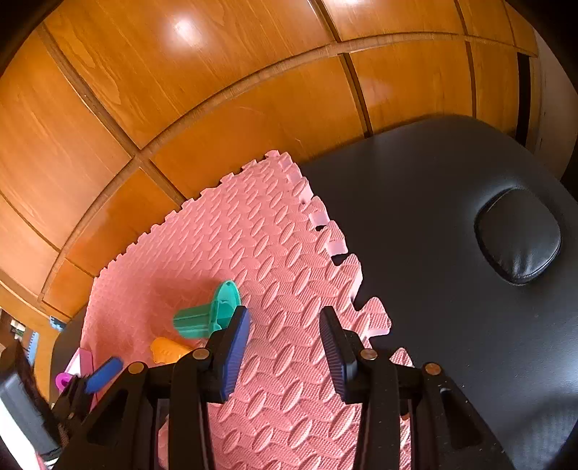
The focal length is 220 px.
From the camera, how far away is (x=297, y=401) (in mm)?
139

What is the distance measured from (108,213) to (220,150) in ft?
0.890

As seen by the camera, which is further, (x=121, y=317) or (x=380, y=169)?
(x=121, y=317)

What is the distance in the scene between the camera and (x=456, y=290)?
0.449ft

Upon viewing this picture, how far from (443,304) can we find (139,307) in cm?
37.4

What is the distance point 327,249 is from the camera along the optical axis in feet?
0.679

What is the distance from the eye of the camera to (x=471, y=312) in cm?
12.4

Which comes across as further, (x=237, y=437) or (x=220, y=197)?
(x=220, y=197)

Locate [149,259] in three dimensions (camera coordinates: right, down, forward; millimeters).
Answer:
(-236, 13, 337)

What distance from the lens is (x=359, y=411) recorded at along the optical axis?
0.384ft

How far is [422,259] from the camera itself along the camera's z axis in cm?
16.2

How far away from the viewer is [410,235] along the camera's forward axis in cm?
18.0

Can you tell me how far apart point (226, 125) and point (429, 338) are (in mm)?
381

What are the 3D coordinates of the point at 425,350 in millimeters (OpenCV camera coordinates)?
(100, 70, 123)

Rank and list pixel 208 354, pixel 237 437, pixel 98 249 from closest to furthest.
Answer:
1. pixel 208 354
2. pixel 237 437
3. pixel 98 249

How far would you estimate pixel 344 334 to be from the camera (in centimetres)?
8.4

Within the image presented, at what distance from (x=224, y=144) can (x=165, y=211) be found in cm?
18.0
